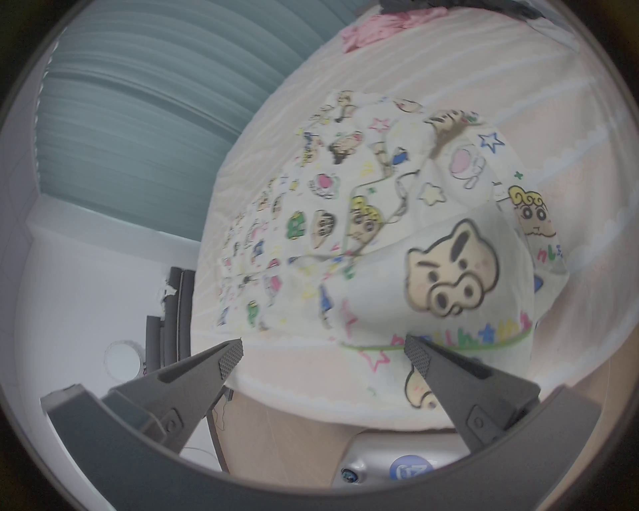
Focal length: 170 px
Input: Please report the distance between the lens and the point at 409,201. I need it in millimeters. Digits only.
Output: 139
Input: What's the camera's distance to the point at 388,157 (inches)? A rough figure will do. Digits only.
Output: 6
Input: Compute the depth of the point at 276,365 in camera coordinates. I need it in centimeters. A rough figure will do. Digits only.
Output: 23
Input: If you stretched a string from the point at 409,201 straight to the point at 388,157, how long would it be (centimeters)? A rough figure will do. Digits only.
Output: 5
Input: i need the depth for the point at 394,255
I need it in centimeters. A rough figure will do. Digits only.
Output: 11
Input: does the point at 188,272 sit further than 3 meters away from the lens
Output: no
